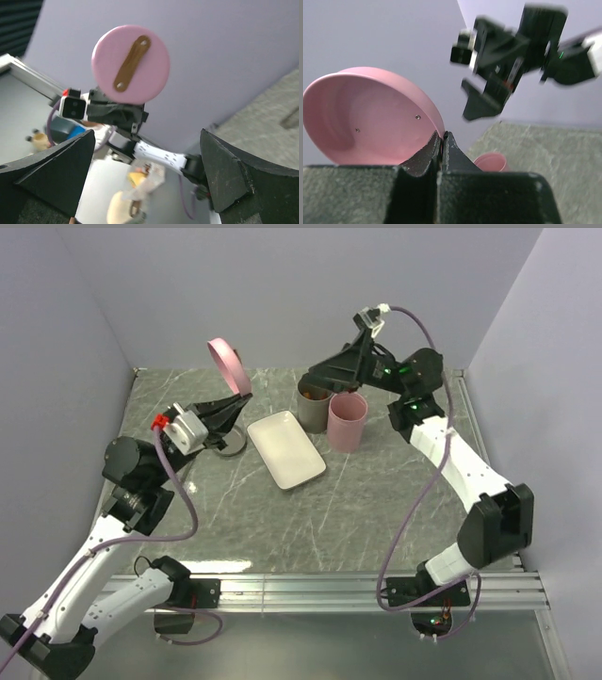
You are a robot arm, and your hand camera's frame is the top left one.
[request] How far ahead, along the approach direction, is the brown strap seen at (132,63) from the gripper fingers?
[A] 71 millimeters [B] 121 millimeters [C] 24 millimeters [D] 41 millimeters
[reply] [B]
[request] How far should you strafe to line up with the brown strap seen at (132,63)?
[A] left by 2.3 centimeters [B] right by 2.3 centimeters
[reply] [A]
